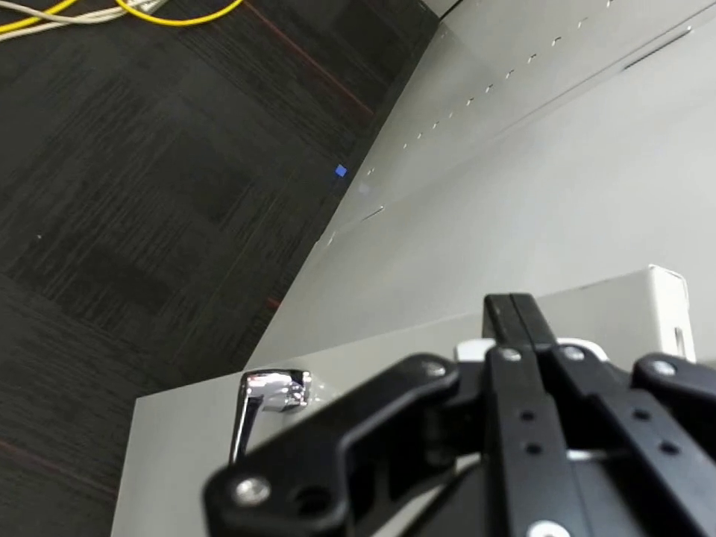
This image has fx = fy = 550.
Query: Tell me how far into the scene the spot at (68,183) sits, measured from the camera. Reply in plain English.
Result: I'd say 114.0 cm.
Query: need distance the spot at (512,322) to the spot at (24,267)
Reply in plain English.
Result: I'd say 113.2 cm.
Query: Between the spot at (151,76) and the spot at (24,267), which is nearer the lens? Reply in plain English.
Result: Pretty sure it's the spot at (24,267).
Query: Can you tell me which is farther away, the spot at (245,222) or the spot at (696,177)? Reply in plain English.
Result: The spot at (245,222), I'd say.
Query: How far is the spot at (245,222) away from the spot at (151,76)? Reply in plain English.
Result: Roughly 38.1 cm.
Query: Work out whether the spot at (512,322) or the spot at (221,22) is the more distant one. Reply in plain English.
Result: The farther one is the spot at (221,22).
